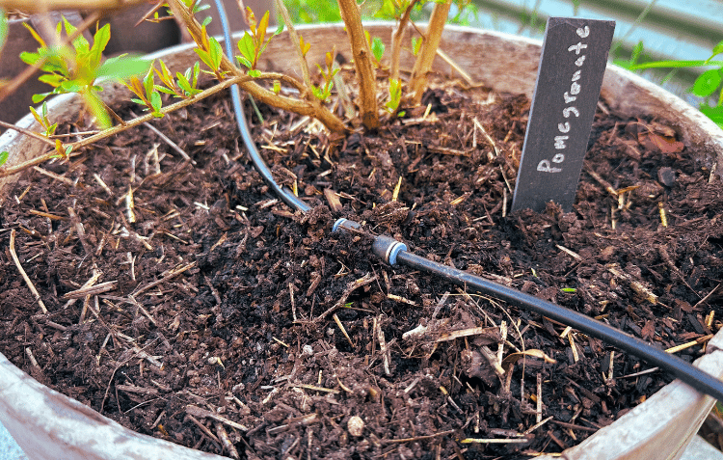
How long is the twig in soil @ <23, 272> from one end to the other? Approximately 4.3 cm.
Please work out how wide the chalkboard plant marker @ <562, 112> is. It's about 3.0 cm across.
